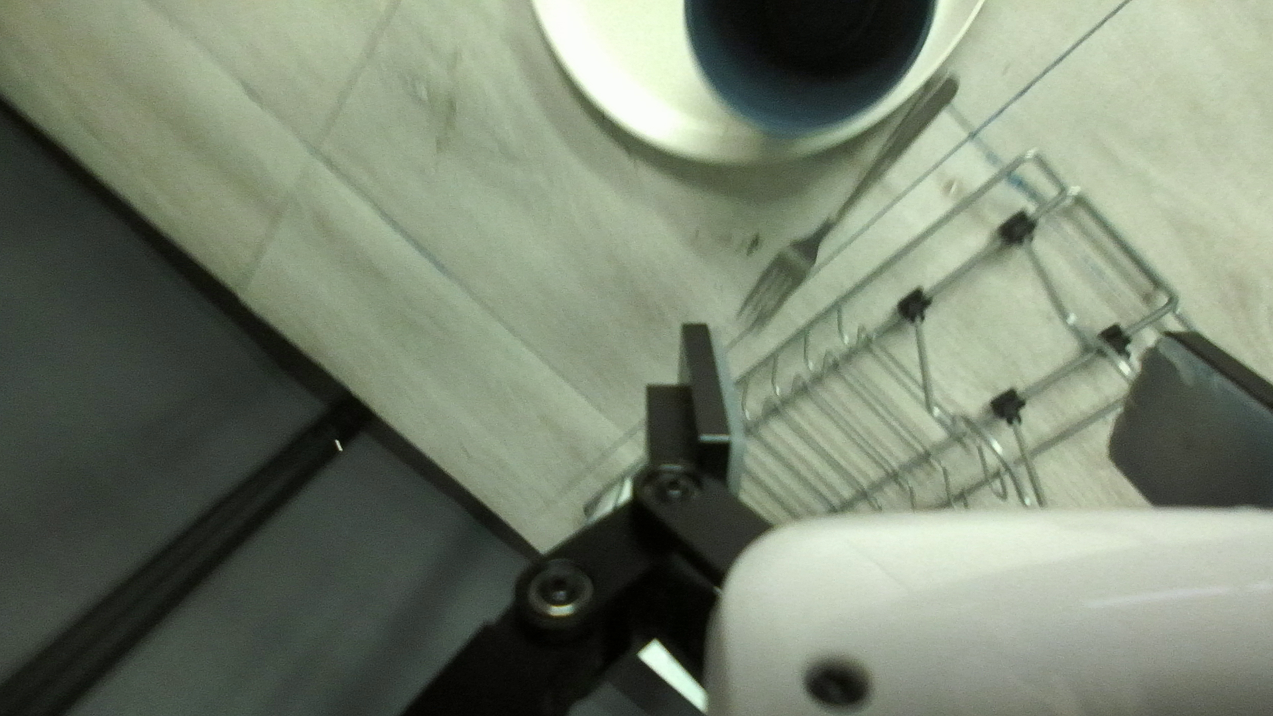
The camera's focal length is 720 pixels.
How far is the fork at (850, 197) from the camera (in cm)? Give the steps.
True span ≈ 18.5 cm
Endpoints: (745, 319), (955, 78)
Span in pixels = √((955 − 745)² + (319 − 78)²) = 320 px
Distance from the camera = focal length × true span / span in pixels = 720 × 18.5 / 320 = 41.6 cm
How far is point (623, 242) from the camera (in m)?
0.482
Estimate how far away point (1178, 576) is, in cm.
7.3
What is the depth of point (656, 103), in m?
0.427
